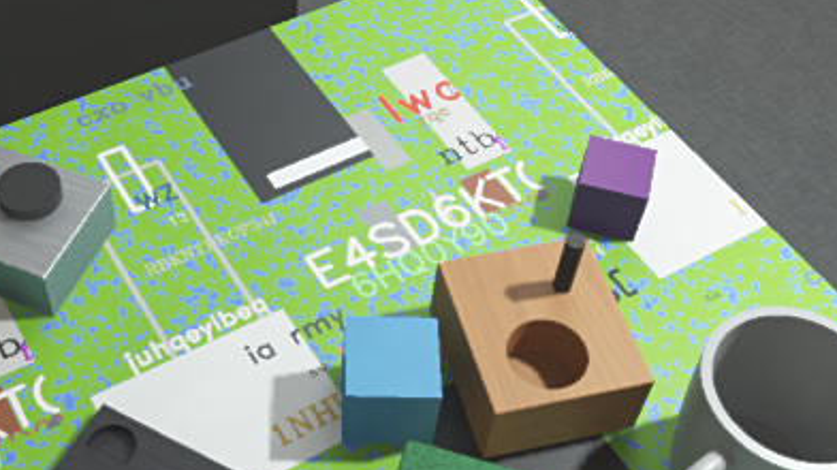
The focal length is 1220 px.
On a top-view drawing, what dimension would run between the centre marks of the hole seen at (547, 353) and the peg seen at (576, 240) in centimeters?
4 centimeters
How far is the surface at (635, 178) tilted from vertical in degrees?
90°
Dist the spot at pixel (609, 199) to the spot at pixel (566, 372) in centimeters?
10 centimeters
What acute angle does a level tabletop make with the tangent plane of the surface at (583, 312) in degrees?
0°
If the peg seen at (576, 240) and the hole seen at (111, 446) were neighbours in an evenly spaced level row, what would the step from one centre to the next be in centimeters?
22 centimeters
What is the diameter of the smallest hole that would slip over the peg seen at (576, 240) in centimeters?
1 centimeter
